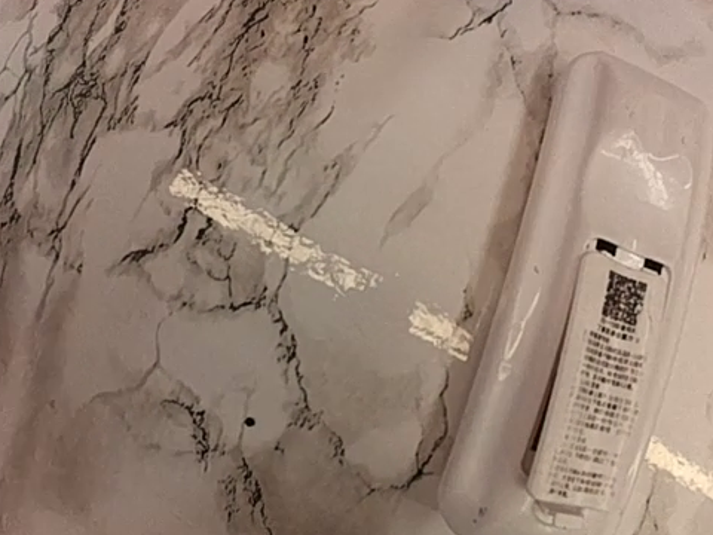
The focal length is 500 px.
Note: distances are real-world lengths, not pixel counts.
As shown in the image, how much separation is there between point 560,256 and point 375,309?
4.8 cm

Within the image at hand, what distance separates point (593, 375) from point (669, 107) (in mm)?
72

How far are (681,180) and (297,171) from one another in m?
0.099

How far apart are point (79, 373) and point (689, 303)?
179 mm

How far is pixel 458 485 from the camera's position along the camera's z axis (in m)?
0.107

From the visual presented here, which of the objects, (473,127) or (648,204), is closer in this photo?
(648,204)

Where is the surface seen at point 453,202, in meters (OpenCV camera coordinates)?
(0.025, -0.017, 0.129)

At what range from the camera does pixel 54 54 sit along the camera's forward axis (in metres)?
0.140

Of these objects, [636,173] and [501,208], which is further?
[501,208]

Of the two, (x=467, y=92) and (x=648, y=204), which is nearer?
(x=648, y=204)

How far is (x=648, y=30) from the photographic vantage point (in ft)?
0.434

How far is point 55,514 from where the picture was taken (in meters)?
0.125

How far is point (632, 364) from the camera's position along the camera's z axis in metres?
0.099

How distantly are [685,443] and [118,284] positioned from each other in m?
0.171

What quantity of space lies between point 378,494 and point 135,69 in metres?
0.142

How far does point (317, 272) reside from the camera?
129 mm

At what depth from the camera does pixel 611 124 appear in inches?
4.29

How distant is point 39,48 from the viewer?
0.462 ft

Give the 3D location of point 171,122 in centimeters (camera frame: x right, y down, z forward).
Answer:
(-5.3, -4.2, 13.5)

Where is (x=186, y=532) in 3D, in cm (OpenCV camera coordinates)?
(-5.0, 7.4, 12.3)

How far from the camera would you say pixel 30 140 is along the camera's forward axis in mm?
137
